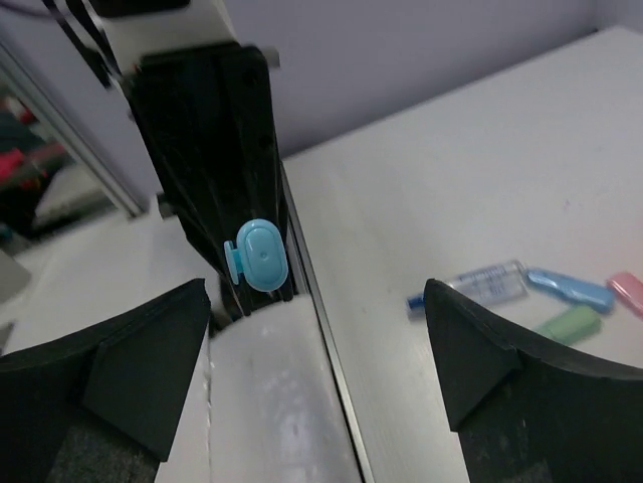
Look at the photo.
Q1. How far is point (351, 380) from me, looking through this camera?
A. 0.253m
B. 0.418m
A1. B. 0.418m

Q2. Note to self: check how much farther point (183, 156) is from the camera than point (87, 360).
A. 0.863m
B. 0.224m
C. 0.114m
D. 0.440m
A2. C. 0.114m

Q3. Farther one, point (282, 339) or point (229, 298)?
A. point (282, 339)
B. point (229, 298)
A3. B. point (229, 298)

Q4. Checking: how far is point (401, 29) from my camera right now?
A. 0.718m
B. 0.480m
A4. A. 0.718m

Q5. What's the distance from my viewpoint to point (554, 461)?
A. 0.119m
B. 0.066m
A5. B. 0.066m

